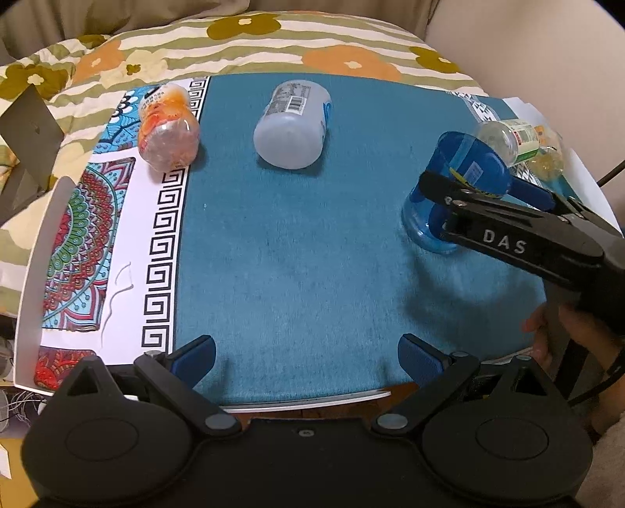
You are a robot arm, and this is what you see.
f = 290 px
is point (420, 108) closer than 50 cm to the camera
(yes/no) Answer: Yes.
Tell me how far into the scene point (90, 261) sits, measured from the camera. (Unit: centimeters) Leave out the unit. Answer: 20
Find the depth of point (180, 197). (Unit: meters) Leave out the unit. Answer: 0.24
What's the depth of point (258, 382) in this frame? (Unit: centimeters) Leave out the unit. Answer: 19
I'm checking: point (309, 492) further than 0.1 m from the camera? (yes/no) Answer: No.
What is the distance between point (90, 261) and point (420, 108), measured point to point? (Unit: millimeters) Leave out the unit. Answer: 430
